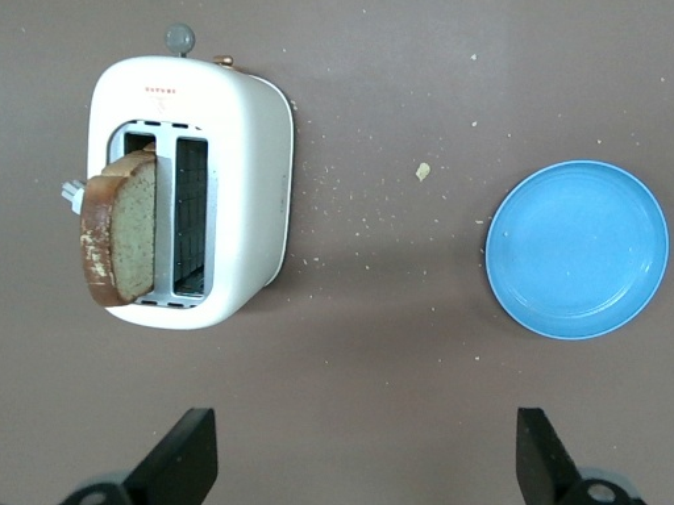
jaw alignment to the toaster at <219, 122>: Left 13.0 cm / up 12.2 cm
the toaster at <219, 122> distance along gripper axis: 23.9 cm
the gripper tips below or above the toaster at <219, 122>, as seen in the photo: Below
